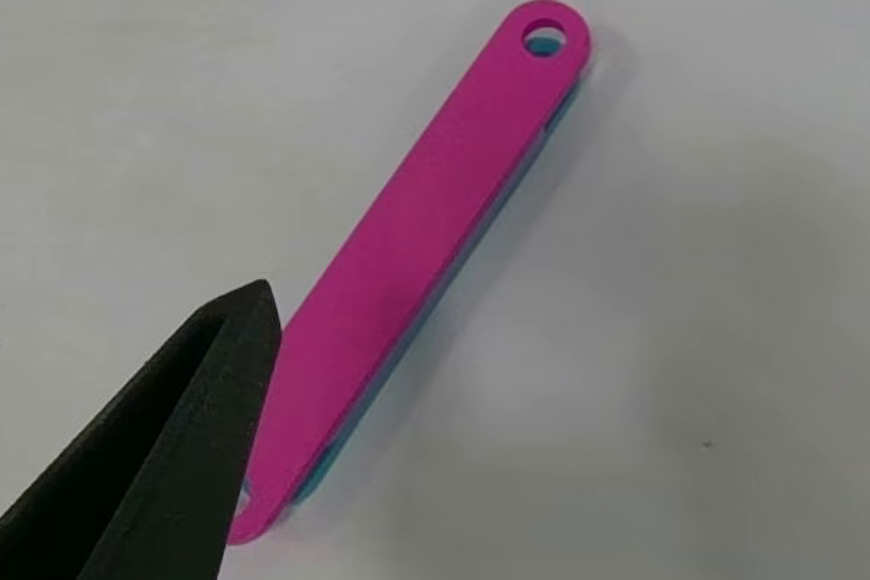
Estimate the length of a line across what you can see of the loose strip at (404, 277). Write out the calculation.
True span ≈ 2.2 cm
Edges: (347, 239), (439, 301)
Span in pixels = √((439 − 347)² + (301 − 239)²) = 111 px
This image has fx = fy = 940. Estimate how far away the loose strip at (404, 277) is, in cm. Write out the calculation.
Depth = focal length × true span ÷ span in pixels = 940 × 2.2 ÷ 111 = 18.6 cm
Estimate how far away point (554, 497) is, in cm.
18.6
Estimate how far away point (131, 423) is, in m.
0.097
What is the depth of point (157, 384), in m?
0.102
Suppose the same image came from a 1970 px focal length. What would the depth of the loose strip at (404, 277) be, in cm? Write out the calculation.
Depth = focal length × true span ÷ span in pixels = 1970 × 2.2 ÷ 111 = 39.0 cm
